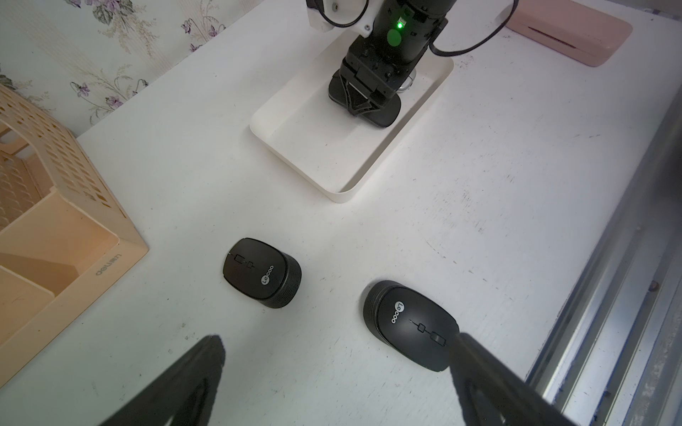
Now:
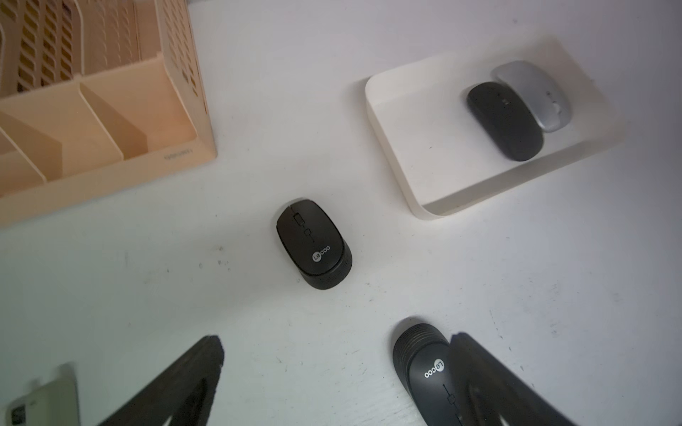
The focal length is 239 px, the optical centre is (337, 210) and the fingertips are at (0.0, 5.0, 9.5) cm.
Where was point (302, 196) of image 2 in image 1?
[238, 239]
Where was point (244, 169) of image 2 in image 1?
[178, 245]
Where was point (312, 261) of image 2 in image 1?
[262, 286]
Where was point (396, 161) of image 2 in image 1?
[301, 171]
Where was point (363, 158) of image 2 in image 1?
[277, 181]
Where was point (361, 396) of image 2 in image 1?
[357, 375]
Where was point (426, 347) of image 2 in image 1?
[384, 298]
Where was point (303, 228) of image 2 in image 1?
[245, 263]
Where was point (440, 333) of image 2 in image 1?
[394, 282]
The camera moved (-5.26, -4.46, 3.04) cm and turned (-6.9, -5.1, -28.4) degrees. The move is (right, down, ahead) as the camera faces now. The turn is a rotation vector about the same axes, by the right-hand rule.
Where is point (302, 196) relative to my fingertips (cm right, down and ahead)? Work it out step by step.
In image 1: (238, 239)
Lens distortion: small
With the camera's turn undone = (238, 239) rotated by (6.9, 5.1, 28.4) degrees = (266, 167)
Disparity in x = 266 - 302 = -36 px
Pixels from centre = 266 - 337 = -71 px
Depth = (focal length * move right - pixels from centre * move ahead) / disparity = (239 * (-5.26) - (-71) * 3.04) / (-36) = (-1257.14 - (-215.84)) / (-36) = -1041.3 / (-36) = 28.9 cm
Right of the camera = (x - centre x) * depth / focal length = (302 - 337) * 28.9 / 239 = -4.2 cm
Down from the camera = (y - centre y) * depth / focal length = (196 - 210) * 28.9 / 239 = -1.7 cm
From the fingertips = (right, down, depth) - fingertips = (-4.2, -1.7, 28.9) - (0.0, 5.0, 9.5) = (-4.2, -6.7, 19.4) cm
Between the fingers? no
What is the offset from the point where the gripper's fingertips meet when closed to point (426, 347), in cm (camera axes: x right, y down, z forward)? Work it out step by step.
In image 1: (384, 298)
Lens distortion: small
With the camera's turn undone = (384, 298) rotated by (6.9, 5.1, 28.4) degrees = (363, 285)
Disparity in x = 363 - 426 = -63 px
Pixels from centre = 363 - 337 = 26 px
Depth = (focal length * move right - pixels from centre * move ahead) / disparity = (239 * (-5.26) - 26 * 3.04) / (-63) = (-1257.14 - 79.04) / (-63) = -1336.18 / (-63) = 21.2 cm
Right of the camera ≈ 7.9 cm
Down from the camera ≈ 11.4 cm
From the fingertips = (right, down, depth) - fingertips = (7.9, 11.4, 21.2) - (0.0, 5.0, 9.5) = (7.9, 6.4, 11.7) cm
Between the fingers? no
